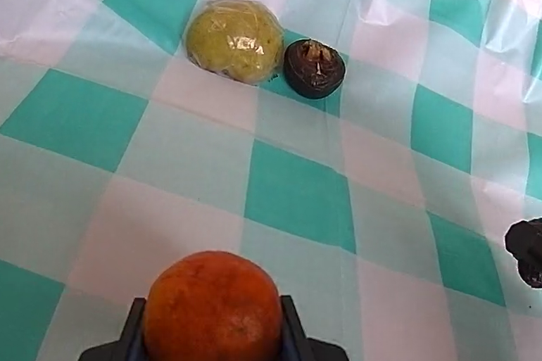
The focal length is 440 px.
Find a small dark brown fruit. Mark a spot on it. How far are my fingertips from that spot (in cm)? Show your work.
Where the fingertips would meet: at (214, 317), depth ≈ 13.1 cm
Small dark brown fruit: at (314, 68), depth ≈ 26.1 cm
Forward = object depth − fingertip depth = 26.1 − 13.1 = 13.0 cm
Right of the fingertips ≈ 6.3 cm
Down from the fingertips ≈ -12.1 cm
Straight-line distance = √(forward² + right² + down²) = √(13.0² + 6.3² + (-12.1)²) = 18.8 cm
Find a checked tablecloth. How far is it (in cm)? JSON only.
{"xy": [5, 135], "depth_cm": 17.2}
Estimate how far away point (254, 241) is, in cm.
18.0
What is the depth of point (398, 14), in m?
0.290
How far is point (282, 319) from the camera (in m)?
0.105
